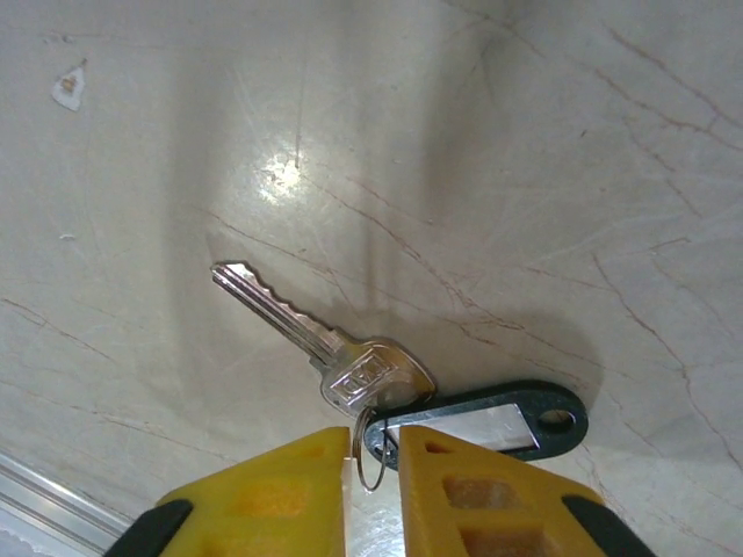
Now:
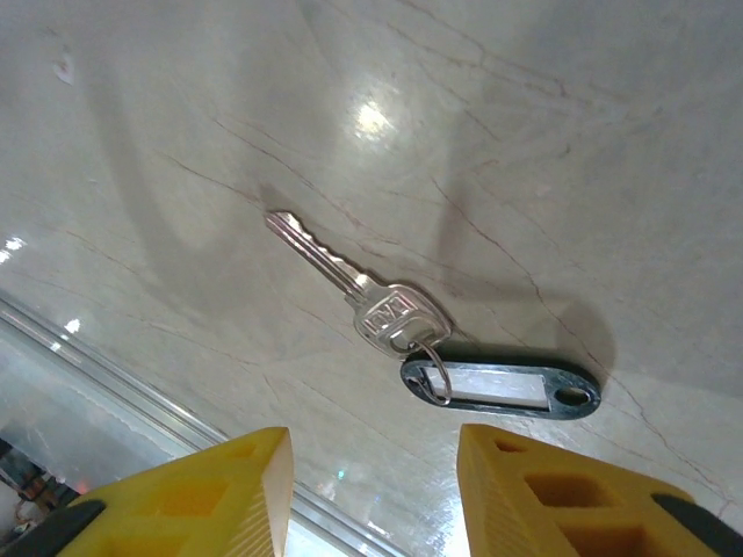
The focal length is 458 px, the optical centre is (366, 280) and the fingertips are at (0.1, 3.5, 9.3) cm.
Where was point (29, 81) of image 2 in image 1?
[3, 101]
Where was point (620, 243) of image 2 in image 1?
out of view
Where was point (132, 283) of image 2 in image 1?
[95, 367]
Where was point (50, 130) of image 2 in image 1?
[17, 165]
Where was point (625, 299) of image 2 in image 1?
out of view
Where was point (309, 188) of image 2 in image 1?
[413, 260]
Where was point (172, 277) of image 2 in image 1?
[161, 360]
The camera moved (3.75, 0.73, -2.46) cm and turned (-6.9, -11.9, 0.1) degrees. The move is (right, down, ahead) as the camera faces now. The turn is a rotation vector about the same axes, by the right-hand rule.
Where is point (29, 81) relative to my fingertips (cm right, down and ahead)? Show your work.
Same point in image 1: (3, 101)
Lens distortion: small
With the camera's turn undone = (3, 101) rotated by (6.9, 11.9, -0.1) degrees = (124, 63)
Parallax in x = 124 − 29 = 95 px
Pixels from centre = 124 − 366 = -242 px
Depth = (focal length × move right − pixels from centre × move ahead) / parallax = (458 × 3.75 − (-242) × (-2.46)) / 95 = (1717.5 − 595.32) / 95 = 1122.18 / 95 = 11.8 cm
Right of the camera = (x − centre x) × depth / focal length = (29 − 366) × 11.8 / 458 = -8.7 cm
Down from the camera = (y − centre y) × depth / focal length = (81 − 280) × 11.8 / 458 = -5.1 cm
Offset = (right, down, depth) − fingertips = (-8.7, -5.1, 11.8) − (0.1, 3.5, 9.3) = (-8.8, -8.6, 2.5) cm
If I closed now, would that point be between the fingertips? no
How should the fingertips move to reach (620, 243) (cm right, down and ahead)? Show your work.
Same point in image 1: out of view, so can't triangulate
Depth ≈ 7.9 cm
Right of the camera = (x − centre x) × depth / focal length = (620 − 366) × 7.9 / 458 = 4.4 cm
Down from the camera = (y − centre y) × depth / focal length = (243 − 280) × 7.9 / 458 = -0.6 cm
Offset = (right, down, depth) − fingertips = (4.4, -0.6, 7.9) − (0.1, 3.5, 9.3) = (4.3, -4.1, -1.4) cm
If I closed now, would that point be between the fingertips? no
